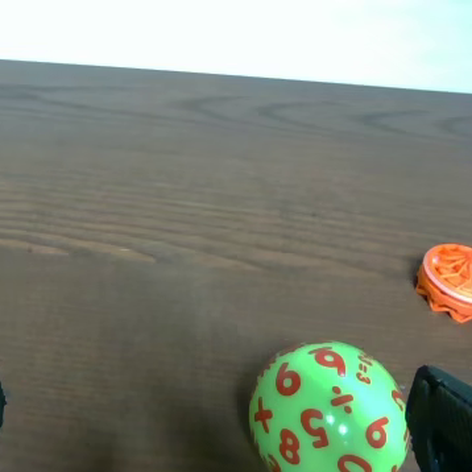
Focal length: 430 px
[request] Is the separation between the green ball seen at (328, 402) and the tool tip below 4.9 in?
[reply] yes
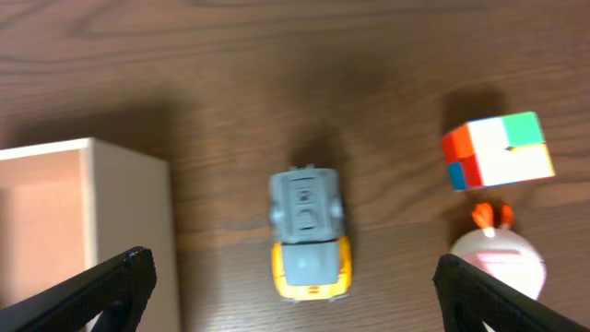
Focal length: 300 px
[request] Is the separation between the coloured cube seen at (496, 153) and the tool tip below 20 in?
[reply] yes
